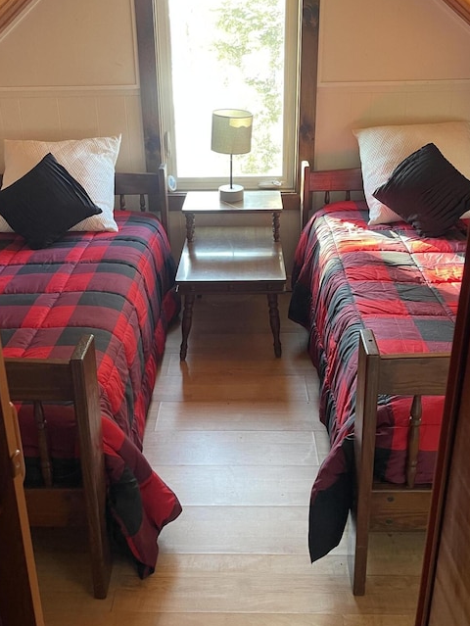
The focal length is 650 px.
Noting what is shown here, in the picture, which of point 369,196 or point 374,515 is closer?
point 374,515

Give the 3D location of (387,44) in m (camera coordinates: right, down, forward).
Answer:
(0.83, -1.45, 3.51)

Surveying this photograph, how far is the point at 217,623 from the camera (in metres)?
1.99

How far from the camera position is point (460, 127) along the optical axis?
3528mm

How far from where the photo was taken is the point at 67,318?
2.45 metres

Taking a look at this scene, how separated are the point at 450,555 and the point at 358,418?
0.99 meters

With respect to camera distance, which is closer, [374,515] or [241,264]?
[374,515]

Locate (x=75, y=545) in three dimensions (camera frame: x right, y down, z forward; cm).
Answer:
(-54, 79, 226)

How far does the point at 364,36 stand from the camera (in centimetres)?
349

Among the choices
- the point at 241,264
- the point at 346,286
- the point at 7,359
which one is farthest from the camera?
the point at 241,264

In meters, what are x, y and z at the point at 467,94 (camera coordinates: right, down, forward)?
(1.29, -1.21, 3.60)

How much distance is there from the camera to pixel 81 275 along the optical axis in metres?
2.84

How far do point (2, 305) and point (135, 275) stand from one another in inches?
23.7

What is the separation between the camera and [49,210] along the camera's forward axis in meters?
3.21

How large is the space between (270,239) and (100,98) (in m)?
1.24

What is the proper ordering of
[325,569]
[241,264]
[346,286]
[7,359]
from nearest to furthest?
1. [7,359]
2. [325,569]
3. [346,286]
4. [241,264]

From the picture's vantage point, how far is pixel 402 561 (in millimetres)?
2183

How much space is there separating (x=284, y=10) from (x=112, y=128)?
1153 mm

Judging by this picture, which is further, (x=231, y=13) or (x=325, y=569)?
(x=231, y=13)

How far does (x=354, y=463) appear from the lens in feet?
6.51

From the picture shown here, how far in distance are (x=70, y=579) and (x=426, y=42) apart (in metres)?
3.11

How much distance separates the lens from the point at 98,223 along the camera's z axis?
11.0ft

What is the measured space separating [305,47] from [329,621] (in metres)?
2.79
